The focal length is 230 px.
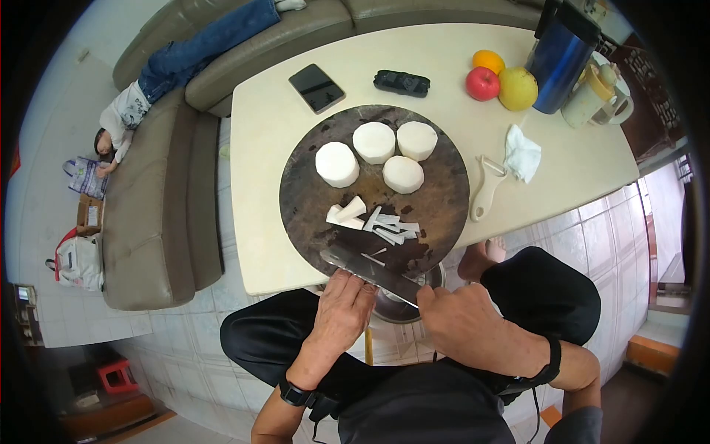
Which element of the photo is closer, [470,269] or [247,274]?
[247,274]

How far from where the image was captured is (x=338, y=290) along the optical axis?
0.29m

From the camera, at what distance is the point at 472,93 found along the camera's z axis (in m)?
0.35

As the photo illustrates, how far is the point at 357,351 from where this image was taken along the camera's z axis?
0.77m

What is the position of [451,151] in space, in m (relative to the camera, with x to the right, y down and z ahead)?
(0.157, -0.133, 0.325)

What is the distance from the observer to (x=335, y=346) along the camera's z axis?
0.29 metres

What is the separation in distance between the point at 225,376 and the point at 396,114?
136.0 cm

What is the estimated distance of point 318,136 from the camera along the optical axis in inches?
14.75

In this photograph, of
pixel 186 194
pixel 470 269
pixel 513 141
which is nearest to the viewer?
pixel 513 141

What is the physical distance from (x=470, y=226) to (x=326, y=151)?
265mm

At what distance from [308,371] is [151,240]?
731 mm

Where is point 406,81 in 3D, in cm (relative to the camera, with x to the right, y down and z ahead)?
(10.9, -31.3, 38.1)

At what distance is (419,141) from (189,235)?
0.89m

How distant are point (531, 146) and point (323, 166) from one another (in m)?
0.40

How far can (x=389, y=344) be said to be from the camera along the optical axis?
0.77m

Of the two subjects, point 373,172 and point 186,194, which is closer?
point 373,172

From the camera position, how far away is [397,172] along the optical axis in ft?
1.01

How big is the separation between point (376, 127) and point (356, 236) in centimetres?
16.8

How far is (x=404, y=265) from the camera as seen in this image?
324 millimetres

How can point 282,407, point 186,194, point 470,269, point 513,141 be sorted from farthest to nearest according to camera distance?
1. point 186,194
2. point 470,269
3. point 513,141
4. point 282,407

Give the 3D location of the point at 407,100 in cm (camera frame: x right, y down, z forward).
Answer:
(10.9, -27.0, 39.1)

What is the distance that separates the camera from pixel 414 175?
307 mm

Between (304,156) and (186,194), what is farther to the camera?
(186,194)
